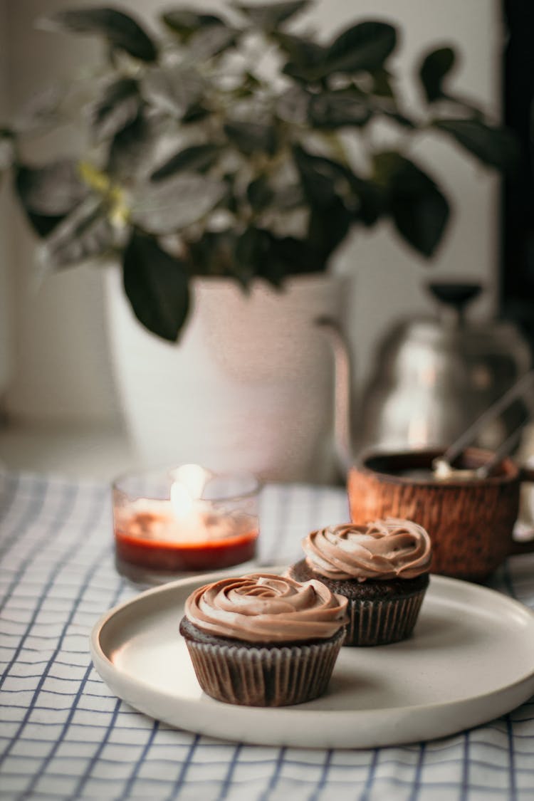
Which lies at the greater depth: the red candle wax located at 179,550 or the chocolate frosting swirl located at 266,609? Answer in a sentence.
When the red candle wax located at 179,550 and the chocolate frosting swirl located at 266,609 are compared by camera distance, the farther is the red candle wax.
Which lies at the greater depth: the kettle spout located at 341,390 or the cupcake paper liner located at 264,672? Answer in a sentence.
When the kettle spout located at 341,390 and the cupcake paper liner located at 264,672 are compared by camera distance, the farther is the kettle spout.
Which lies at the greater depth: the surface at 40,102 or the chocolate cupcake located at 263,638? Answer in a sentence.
When the surface at 40,102 and the chocolate cupcake located at 263,638 are compared by camera distance, the farther is the surface at 40,102.
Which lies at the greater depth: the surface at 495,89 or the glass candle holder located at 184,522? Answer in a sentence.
When the surface at 495,89 and the glass candle holder located at 184,522 are compared by camera distance, the farther is the surface at 495,89.
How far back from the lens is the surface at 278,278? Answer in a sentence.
The camera is separated from the surface at 278,278 by 103.6 centimeters.
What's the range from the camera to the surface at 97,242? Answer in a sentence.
The camera is separated from the surface at 97,242 by 94.4 centimeters.
